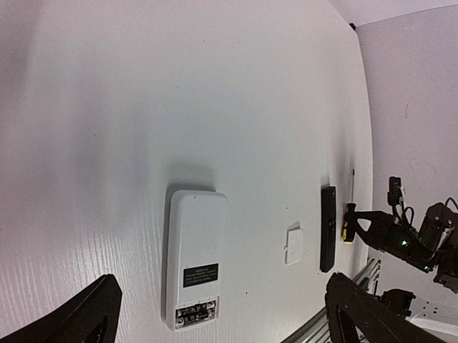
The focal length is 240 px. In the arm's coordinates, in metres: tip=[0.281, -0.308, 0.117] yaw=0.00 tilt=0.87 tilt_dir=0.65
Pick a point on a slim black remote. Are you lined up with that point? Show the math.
Slim black remote: at (328, 226)
Spot straight below the gripper: (124, 239)
Offset right in the image ≈ 0.319 m
Offset up in the image ≈ -0.034 m (measured parallel to the ground, though from here the point appears above the landing spot)
Image right, in the arm's axes = (cos(yaw), sin(yaw)) = (cos(0.00), sin(0.00)) = (1.000, 0.000)
Image up, in the arm's axes = (-sin(yaw), cos(yaw)) = (0.000, 1.000)
Move = offset right * image right + offset up * image up = 0.319 * (1.000, 0.000) + (-0.034) * (0.000, 1.000) = (0.319, -0.034) m
Target = tip + move = (0.281, -0.308) + (0.319, -0.034) = (0.600, -0.342) m
Distance to move = sqrt(0.319^2 + (-0.034)^2) = 0.321 m
Lined up (within 0.02 m)? 0.321 >= 0.02, so no
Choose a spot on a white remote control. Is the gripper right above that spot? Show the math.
White remote control: at (195, 251)
Spot straight below the gripper: (124, 239)
Offset right in the image ≈ 0.054 m
Offset up in the image ≈ -0.013 m
Image right, in the arm's axes = (cos(yaw), sin(yaw)) = (cos(0.00), sin(0.00)) = (1.000, 0.000)
Image up, in the arm's axes = (-sin(yaw), cos(yaw)) = (0.000, 1.000)
Move = offset right * image right + offset up * image up = 0.054 * (1.000, 0.000) + (-0.013) * (0.000, 1.000) = (0.054, -0.013) m
Target = tip + move = (0.281, -0.308) + (0.054, -0.013) = (0.335, -0.321) m
Distance to move = sqrt(0.054^2 + (-0.013)^2) = 0.056 m
Lined up (within 0.02 m)? 0.056 >= 0.02, so no
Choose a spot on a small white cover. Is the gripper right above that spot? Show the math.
Small white cover: at (294, 246)
Spot straight below the gripper: (124, 239)
Offset right in the image ≈ 0.229 m
Offset up in the image ≈ -0.047 m
Image right, in the arm's axes = (cos(yaw), sin(yaw)) = (cos(0.00), sin(0.00)) = (1.000, 0.000)
Image up, in the arm's axes = (-sin(yaw), cos(yaw)) = (0.000, 1.000)
Move = offset right * image right + offset up * image up = 0.229 * (1.000, 0.000) + (-0.047) * (0.000, 1.000) = (0.229, -0.047) m
Target = tip + move = (0.281, -0.308) + (0.229, -0.047) = (0.510, -0.355) m
Distance to move = sqrt(0.229^2 + (-0.047)^2) = 0.234 m
Lined up (within 0.02 m)? 0.234 >= 0.02, so no
